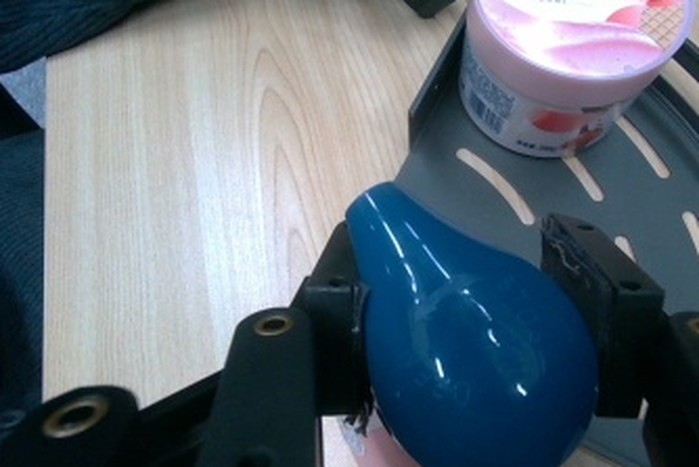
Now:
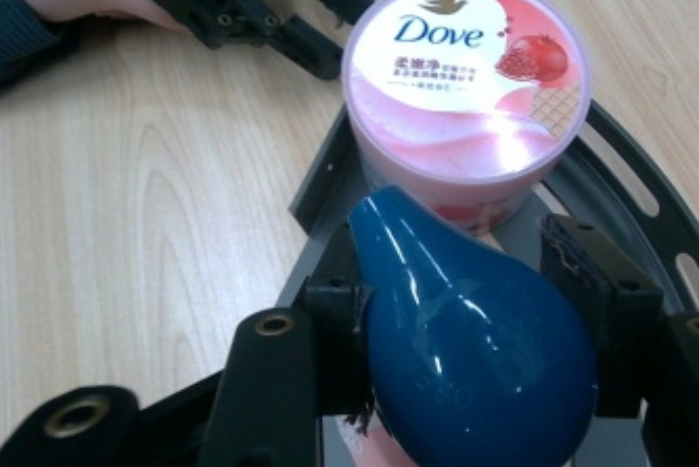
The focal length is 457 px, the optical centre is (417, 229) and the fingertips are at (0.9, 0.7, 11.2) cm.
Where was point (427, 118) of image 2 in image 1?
[548, 25]
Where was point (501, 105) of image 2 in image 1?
[612, 19]
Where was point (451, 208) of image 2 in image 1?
[554, 113]
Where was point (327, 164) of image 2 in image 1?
[435, 83]
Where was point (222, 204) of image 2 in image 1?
[330, 120]
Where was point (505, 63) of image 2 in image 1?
out of view
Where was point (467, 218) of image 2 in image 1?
[565, 130]
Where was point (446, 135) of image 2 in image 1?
[564, 39]
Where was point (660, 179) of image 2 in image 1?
out of view
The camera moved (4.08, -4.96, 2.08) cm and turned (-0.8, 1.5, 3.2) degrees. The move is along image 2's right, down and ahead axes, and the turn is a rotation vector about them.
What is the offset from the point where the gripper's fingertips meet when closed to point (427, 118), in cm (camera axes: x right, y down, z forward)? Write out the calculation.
In image 1: (548, 25)
Lens distortion: small
Corrected for the turn = (548, 25) rotated by (0.8, -1.5, -3.2) degrees = (524, 12)
Parallax in y = 12 - 118 = -106 px
Pixels from centre = 12 - 229 = -217 px
Depth = (focal length * move down - pixels from centre * move ahead) / parallax = (457 * (-4.96) - (-217) * 2.08) / (-106) = (-2266.72 - (-451.36)) / (-106) = -1815.36 / (-106) = 17.1 cm
Right of the camera = (x - centre x) * depth / focal length = (427 - 417) * 17.1 / 457 = 0.4 cm
Down from the camera = (y - centre y) * depth / focal length = (118 - 229) * 17.1 / 457 = -4.2 cm
From the fingertips = (right, down, depth) - fingertips = (0.4, -4.2, 17.1) - (0.9, 0.7, 11.2) = (-0.5, -4.9, 5.9) cm
If I closed now, would that point be between the fingertips? no
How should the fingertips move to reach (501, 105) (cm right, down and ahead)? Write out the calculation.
In image 1: (612, 19)
Lens distortion: small
Corrected for the turn = (612, 19) rotated by (0.8, -1.5, -3.2) degrees = (587, 3)
Parallax in y = 3 - 105 = -102 px
Pixels from centre = 3 - 229 = -226 px
Depth = (focal length * move down - pixels from centre * move ahead) / parallax = (457 * (-4.96) - (-226) * 2.08) / (-102) = (-2266.72 - (-470.08)) / (-102) = -1796.64 / (-102) = 17.6 cm
Right of the camera = (x - centre x) * depth / focal length = (501 - 417) * 17.6 / 457 = 3.2 cm
Down from the camera = (y - centre y) * depth / focal length = (105 - 229) * 17.6 / 457 = -4.8 cm
From the fingertips = (right, down, depth) - fingertips = (3.2, -4.8, 17.6) - (0.9, 0.7, 11.2) = (2.3, -5.5, 6.4) cm
If I closed now, would that point be between the fingertips? no
